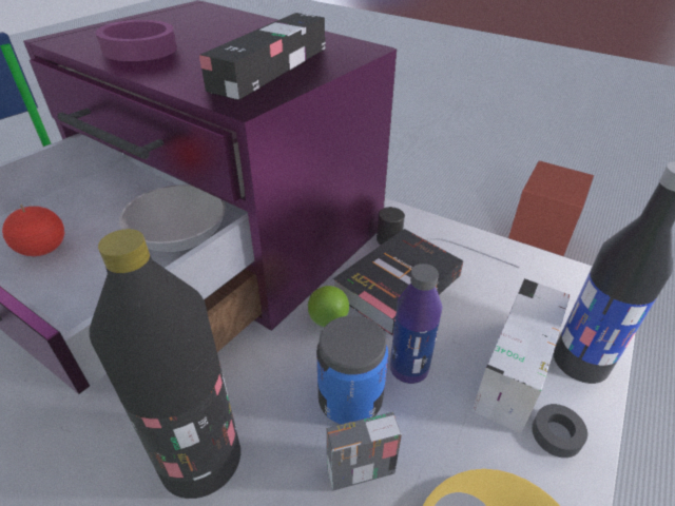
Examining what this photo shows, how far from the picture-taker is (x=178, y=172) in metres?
0.585

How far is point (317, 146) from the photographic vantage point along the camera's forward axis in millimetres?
603

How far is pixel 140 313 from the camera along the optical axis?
0.356 meters

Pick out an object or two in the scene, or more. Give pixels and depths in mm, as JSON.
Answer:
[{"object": "cylinder", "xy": [389, 224], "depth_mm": 795}, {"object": "ball", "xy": [327, 305], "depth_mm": 654}, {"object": "book", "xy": [392, 275], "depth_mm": 727}, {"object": "bottle", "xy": [623, 283], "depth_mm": 510}]

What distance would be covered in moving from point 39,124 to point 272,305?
1431mm

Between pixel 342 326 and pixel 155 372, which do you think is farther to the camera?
pixel 342 326

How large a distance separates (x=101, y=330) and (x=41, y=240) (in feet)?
1.005

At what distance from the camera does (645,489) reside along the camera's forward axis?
127.3 cm

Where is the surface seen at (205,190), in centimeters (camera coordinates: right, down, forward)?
(-16.0, -7.6, 59.4)

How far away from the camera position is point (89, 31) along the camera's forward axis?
0.702 meters

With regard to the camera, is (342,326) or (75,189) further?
(75,189)

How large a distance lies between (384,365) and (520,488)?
192mm

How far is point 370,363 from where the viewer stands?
505 millimetres

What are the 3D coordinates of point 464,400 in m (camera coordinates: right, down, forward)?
(0.161, 0.186, 0.600)

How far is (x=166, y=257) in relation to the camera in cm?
62.8

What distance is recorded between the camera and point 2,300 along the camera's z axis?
0.458 metres

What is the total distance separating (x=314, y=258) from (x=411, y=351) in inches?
8.34

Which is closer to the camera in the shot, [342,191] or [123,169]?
[342,191]
